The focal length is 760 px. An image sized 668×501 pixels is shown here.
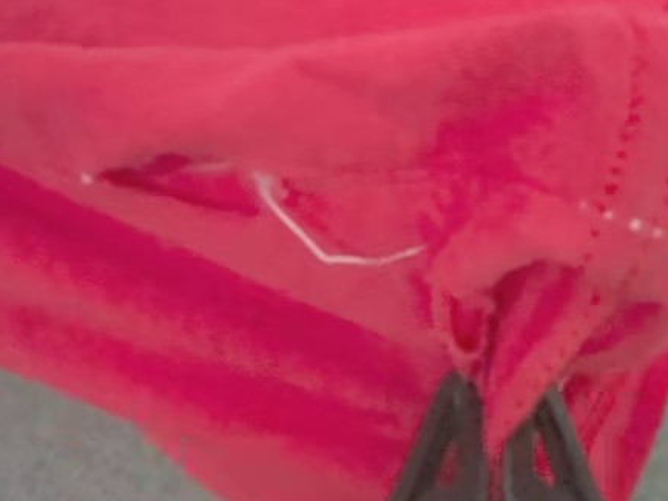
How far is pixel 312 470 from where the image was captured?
6.09 inches

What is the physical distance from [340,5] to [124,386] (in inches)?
4.27

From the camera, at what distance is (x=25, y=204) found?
177 mm

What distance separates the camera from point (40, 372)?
0.621 ft

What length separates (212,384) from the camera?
163 millimetres

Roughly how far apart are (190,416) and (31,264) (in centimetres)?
4.8

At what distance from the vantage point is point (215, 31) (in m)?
0.20

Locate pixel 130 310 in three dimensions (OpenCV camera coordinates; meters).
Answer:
(-0.041, 0.013, 0.169)

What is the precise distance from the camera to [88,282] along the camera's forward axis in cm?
17.3

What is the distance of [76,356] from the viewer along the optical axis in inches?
7.04

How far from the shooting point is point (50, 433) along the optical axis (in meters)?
0.19

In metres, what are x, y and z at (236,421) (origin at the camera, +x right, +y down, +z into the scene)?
(-0.019, 0.035, 0.162)

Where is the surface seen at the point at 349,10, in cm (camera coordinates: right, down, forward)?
(0.4, -6.3, 20.3)

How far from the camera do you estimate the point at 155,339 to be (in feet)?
0.55
